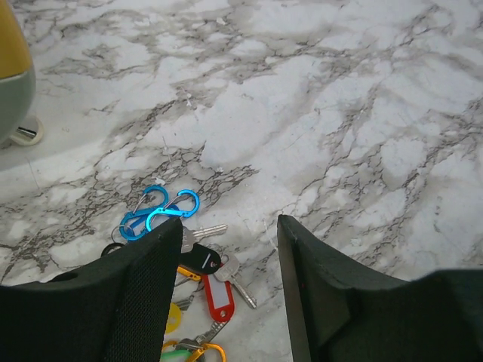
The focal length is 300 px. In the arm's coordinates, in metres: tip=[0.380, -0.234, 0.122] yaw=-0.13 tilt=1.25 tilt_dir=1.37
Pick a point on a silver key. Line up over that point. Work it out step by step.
Silver key: at (227, 273)
Spot straight below the gripper: (208, 251)
Offset right in the picture ≈ 0.016 m
Offset up in the picture ≈ -0.017 m
Picture right, in the arm's axes = (cos(yaw), sin(yaw)) = (cos(-0.13), sin(-0.13)) = (0.992, -0.130)
Picture up, in the arm's axes = (-sin(yaw), cos(yaw)) = (0.130, 0.992)
Move = offset right × picture right + offset up × picture up = 0.016 × (0.992, -0.130) + (-0.017) × (0.130, 0.992) = (0.014, -0.019) m
New position = tip + move = (0.380, -0.234) + (0.014, -0.019) = (0.394, -0.253) m
Distance to move = √(0.014² + (-0.019)²) = 0.024 m
Lined up already (within 0.02 m)? 0.024 ≥ 0.02, so no
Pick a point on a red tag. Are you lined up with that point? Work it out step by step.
Red tag: at (219, 290)
Spot straight below the gripper: (208, 251)
Offset right in the picture ≈ 0.010 m
Offset up in the picture ≈ -0.030 m
Picture right, in the arm's axes = (cos(yaw), sin(yaw)) = (cos(-0.13), sin(-0.13)) = (0.992, -0.130)
Picture up, in the arm's axes = (-sin(yaw), cos(yaw)) = (0.130, 0.992)
Move = offset right × picture right + offset up × picture up = 0.010 × (0.992, -0.130) + (-0.030) × (0.130, 0.992) = (0.006, -0.031) m
New position = tip + move = (0.380, -0.234) + (0.006, -0.031) = (0.386, -0.265) m
Distance to move = √(0.006² + (-0.031)²) = 0.032 m
Lined up (within 0.02 m)? 0.032 ≥ 0.02, so no
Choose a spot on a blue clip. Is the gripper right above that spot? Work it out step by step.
Blue clip: at (161, 210)
Spot straight below the gripper: (208, 251)
Offset right in the picture ≈ -0.041 m
Offset up in the picture ≈ 0.033 m
Picture right, in the arm's axes = (cos(yaw), sin(yaw)) = (cos(-0.13), sin(-0.13)) = (0.992, -0.130)
Picture up, in the arm's axes = (-sin(yaw), cos(yaw)) = (0.130, 0.992)
Move = offset right × picture right + offset up × picture up = -0.041 × (0.992, -0.130) + 0.033 × (0.130, 0.992) = (-0.036, 0.038) m
New position = tip + move = (0.380, -0.234) + (-0.036, 0.038) = (0.344, -0.196) m
Distance to move = √((-0.036)² + 0.038²) = 0.052 m
Lined up (within 0.02 m)? 0.052 ≥ 0.02, so no
